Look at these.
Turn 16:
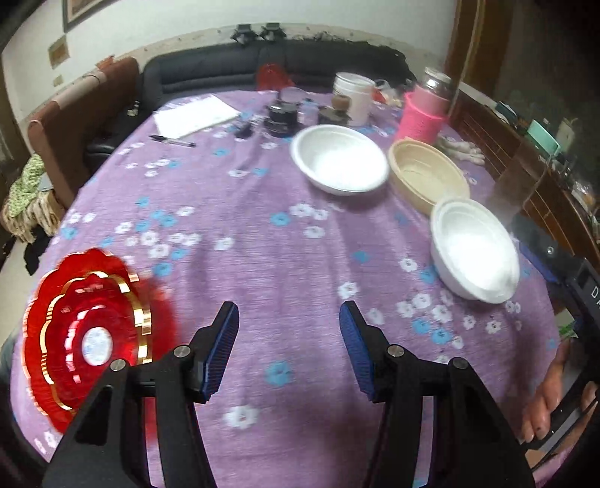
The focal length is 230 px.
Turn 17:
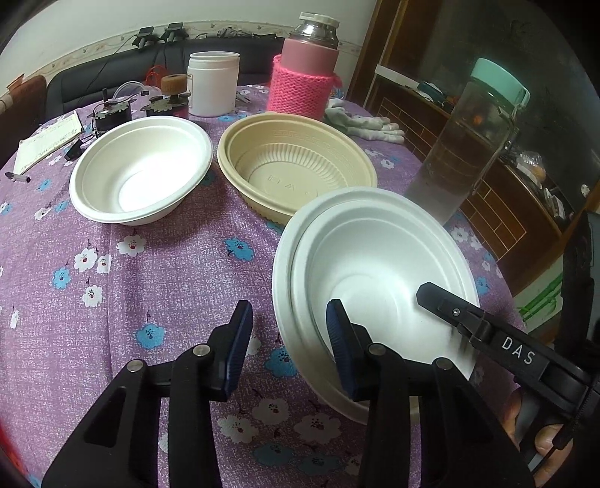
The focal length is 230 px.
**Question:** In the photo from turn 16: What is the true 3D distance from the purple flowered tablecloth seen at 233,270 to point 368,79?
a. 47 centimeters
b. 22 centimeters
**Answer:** a

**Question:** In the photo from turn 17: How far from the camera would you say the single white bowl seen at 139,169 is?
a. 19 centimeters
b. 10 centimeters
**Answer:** a

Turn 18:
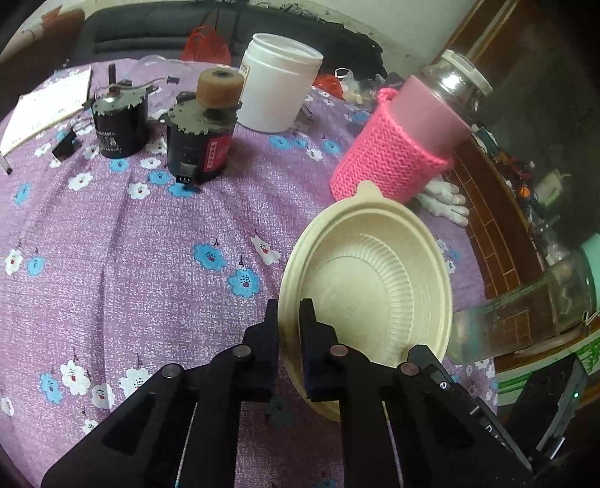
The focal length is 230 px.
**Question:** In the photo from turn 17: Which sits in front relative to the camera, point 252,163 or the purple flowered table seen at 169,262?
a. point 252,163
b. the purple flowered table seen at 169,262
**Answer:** b

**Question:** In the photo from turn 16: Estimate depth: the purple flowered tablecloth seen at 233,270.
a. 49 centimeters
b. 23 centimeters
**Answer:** b

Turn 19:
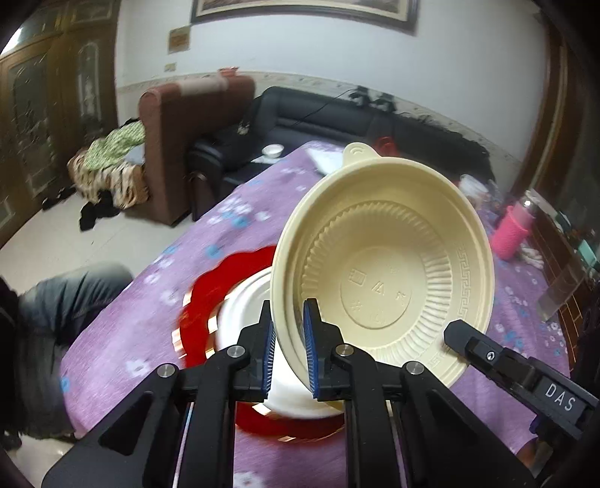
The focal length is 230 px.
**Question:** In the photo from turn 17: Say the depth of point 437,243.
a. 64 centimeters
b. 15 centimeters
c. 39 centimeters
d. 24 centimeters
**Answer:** b

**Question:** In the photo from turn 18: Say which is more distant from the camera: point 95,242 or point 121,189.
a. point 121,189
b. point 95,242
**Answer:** a

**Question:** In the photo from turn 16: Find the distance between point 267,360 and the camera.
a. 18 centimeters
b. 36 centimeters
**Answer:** a

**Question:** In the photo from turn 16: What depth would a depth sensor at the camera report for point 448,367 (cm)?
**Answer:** 6 centimeters

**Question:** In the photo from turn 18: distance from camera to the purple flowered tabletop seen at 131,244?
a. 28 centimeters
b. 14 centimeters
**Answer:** b

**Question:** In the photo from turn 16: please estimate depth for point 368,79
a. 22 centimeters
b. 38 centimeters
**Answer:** b

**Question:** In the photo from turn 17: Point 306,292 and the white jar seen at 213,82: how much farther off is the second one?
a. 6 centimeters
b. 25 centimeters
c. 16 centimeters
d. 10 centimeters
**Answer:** c

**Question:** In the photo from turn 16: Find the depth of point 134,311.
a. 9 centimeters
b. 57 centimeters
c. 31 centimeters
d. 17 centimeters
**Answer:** d

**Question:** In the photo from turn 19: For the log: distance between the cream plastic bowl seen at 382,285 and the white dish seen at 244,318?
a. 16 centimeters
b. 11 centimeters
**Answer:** b

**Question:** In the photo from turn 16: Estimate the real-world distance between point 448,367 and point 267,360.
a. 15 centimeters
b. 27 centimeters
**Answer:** a

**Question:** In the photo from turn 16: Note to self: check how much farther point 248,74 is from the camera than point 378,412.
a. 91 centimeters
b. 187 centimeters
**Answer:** a

